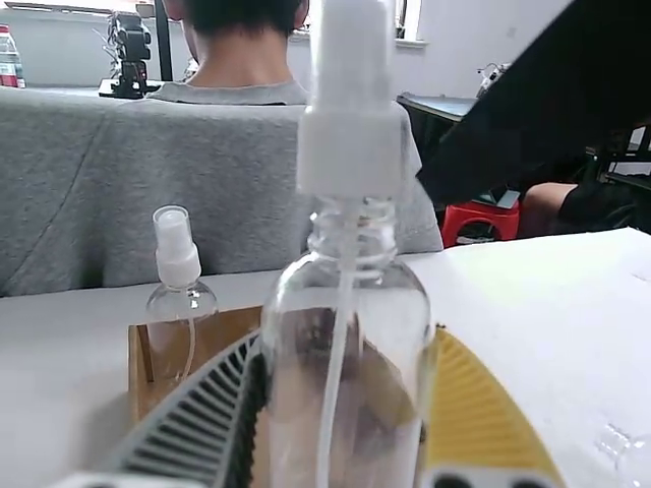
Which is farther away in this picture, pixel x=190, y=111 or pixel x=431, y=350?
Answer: Pixel x=190, y=111
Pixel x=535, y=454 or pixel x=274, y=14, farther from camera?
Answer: Pixel x=274, y=14
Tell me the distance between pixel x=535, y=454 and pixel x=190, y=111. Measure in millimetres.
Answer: About 429 mm
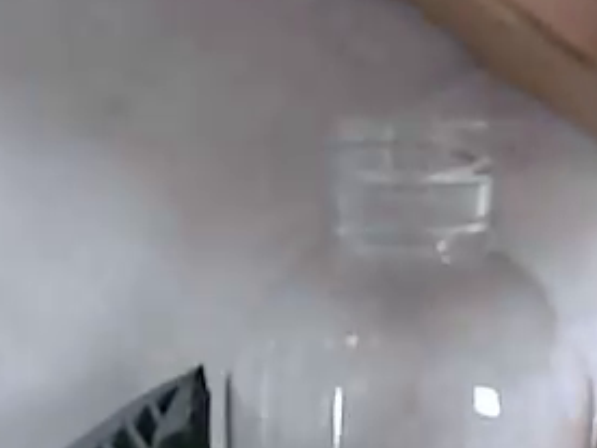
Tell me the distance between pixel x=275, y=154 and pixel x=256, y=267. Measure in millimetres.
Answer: About 15 mm
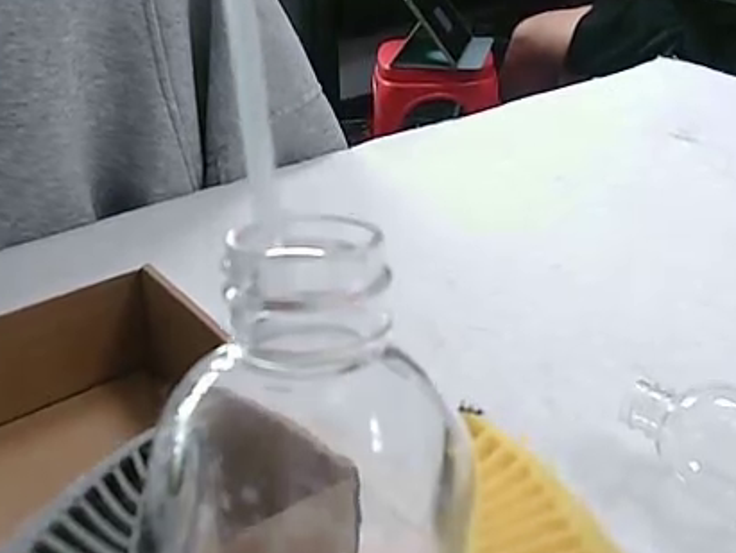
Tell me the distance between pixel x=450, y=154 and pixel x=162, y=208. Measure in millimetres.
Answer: About 241 mm
